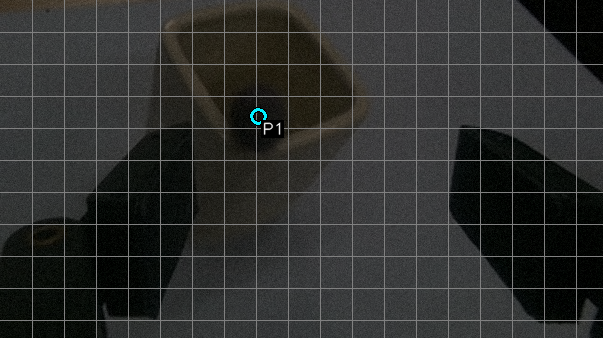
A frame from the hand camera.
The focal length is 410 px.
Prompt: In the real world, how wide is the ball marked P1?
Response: about 1.9 cm

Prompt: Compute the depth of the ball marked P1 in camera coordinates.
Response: about 13.4 cm

